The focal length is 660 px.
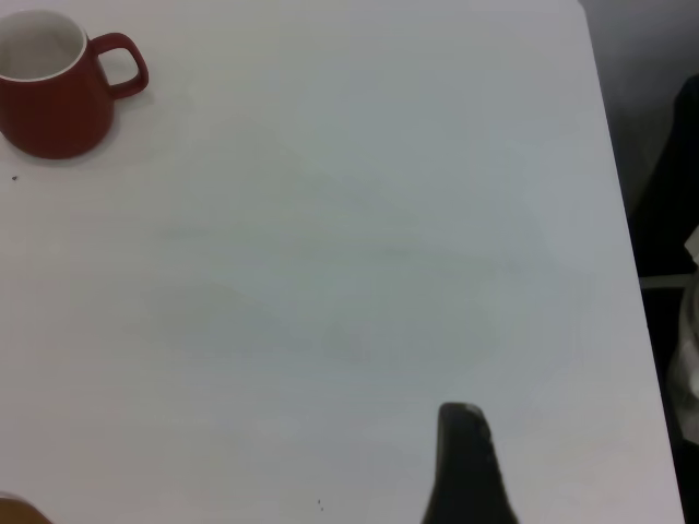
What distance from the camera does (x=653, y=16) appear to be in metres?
0.777

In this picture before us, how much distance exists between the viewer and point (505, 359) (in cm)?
49.9

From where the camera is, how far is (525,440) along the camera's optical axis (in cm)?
47.0

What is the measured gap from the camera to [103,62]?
0.605m

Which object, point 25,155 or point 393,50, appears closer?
point 25,155

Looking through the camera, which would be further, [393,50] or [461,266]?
[393,50]

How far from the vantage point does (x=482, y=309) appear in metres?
0.518

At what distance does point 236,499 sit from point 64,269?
0.715 feet

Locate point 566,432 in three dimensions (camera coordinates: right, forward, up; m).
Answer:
(0.158, 0.476, -0.118)

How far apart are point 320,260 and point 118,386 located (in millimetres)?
176

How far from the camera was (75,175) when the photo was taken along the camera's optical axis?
549 mm

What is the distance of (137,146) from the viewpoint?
1.861 feet

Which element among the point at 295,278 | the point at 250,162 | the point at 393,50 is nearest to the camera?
the point at 295,278

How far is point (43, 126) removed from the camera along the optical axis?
0.508 metres

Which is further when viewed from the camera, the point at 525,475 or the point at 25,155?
the point at 25,155

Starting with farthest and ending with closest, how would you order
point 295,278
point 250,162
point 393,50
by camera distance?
point 393,50, point 250,162, point 295,278

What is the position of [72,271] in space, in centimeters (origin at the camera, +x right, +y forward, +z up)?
(-20.5, 50.7, -0.3)

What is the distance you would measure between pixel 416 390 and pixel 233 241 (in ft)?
0.607

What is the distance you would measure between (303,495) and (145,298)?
0.610 feet

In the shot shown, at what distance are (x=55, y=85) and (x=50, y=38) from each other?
0.194ft

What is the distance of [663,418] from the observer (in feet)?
1.597

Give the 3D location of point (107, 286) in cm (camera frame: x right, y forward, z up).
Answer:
(-17.8, 50.3, -1.4)

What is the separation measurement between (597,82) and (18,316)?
551 mm
